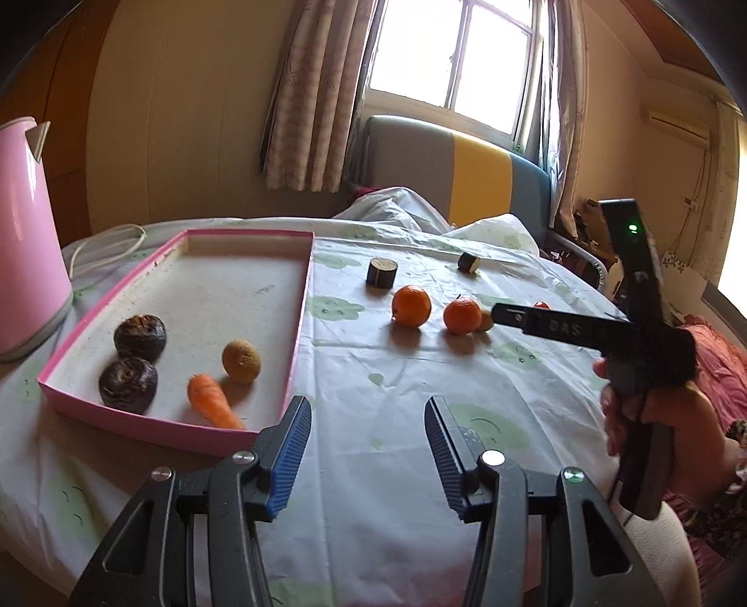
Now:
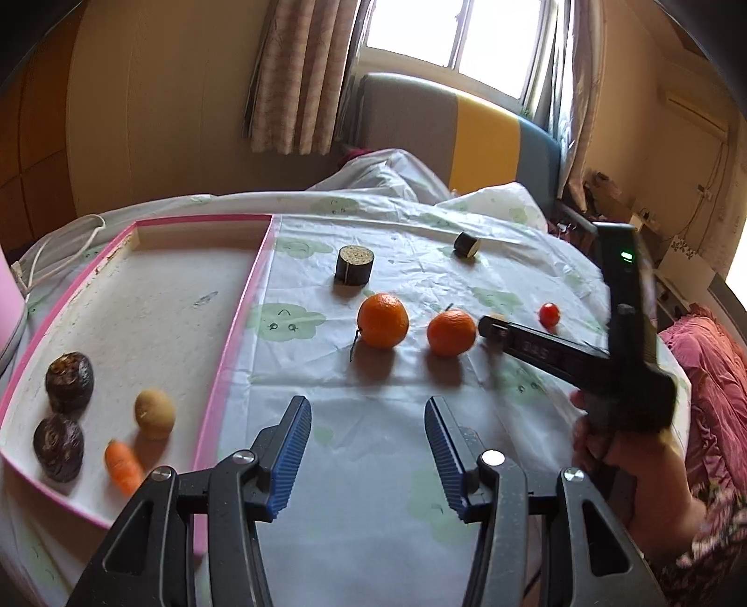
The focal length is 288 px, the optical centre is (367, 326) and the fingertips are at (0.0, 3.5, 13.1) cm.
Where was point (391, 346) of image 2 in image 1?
[417, 326]
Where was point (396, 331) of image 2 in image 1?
[423, 313]
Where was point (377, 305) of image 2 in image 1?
[408, 292]
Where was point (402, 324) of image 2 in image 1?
[427, 307]
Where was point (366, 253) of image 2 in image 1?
[391, 263]
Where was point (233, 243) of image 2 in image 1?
[278, 254]
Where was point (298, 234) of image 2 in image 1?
[330, 251]
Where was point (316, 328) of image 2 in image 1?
[358, 313]
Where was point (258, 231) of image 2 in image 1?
[300, 245]
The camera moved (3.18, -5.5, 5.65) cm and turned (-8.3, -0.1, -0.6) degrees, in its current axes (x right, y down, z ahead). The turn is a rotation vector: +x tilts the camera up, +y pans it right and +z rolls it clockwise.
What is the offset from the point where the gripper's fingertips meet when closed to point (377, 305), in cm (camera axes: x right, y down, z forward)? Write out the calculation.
In image 1: (408, 292)
Lens distortion: small
Without the rotation = (408, 292) rotated by (8.3, 0.1, 0.6) degrees = (410, 249)
Disparity in y = 249 − 305 = -56 px
Pixels from centre = 249 − 326 = -77 px
Depth = (focal length × move down − pixels from centre × move ahead) ÷ disparity = (288 × (-5.5) − (-77) × 5.65) ÷ (-56) = (-1584 − (-435.05)) ÷ (-56) = -1148.95 ÷ (-56) = 20.5 cm
Right of the camera = (x − centre x) × depth ÷ focal length = (377 − 367) × 20.5 ÷ 288 = 0.7 cm
Down from the camera = (y − centre y) × depth ÷ focal length = (305 − 326) × 20.5 ÷ 288 = -1.5 cm
From the fingertips = (right, down, depth) − fingertips = (0.7, -1.5, 20.5) − (0.0, 3.5, 13.1) = (0.7, -5.0, 7.4) cm
Between the fingers? no
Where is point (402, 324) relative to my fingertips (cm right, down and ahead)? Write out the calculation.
In image 1: (427, 307)
Lens distortion: small
Without the rotation = (427, 307) rotated by (8.3, 0.1, 0.6) degrees = (429, 265)
Disparity in y = 265 − 324 = -59 px
Pixels from centre = 265 − 326 = -61 px
Depth = (focal length × move down − pixels from centre × move ahead) ÷ disparity = (288 × (-5.5) − (-61) × 5.65) ÷ (-59) = (-1584 − (-344.65)) ÷ (-59) = -1239.35 ÷ (-59) = 21.0 cm
Right of the camera = (x − centre x) × depth ÷ focal length = (402 − 367) × 21.0 ÷ 288 = 2.6 cm
Down from the camera = (y − centre y) × depth ÷ focal length = (324 − 326) × 21.0 ÷ 288 = -0.1 cm
From the fingertips = (right, down, depth) − fingertips = (2.6, -0.1, 21.0) − (0.0, 3.5, 13.1) = (2.6, -3.6, 7.9) cm
Between the fingers? no
